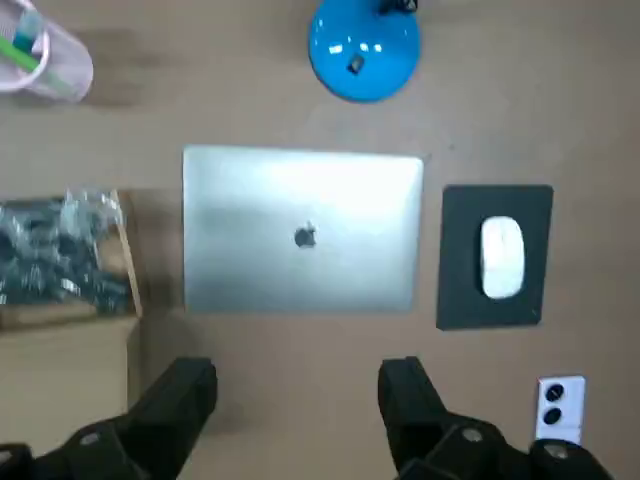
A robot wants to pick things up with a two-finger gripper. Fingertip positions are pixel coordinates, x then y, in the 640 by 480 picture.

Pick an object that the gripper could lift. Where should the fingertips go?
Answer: [[339, 62], [364, 77]]

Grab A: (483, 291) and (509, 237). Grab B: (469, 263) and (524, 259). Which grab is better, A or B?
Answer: B

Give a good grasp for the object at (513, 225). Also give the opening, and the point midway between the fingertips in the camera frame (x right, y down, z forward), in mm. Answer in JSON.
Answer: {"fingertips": [[467, 258], [526, 260]], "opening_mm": 89, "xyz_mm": [245, 21, 542]}

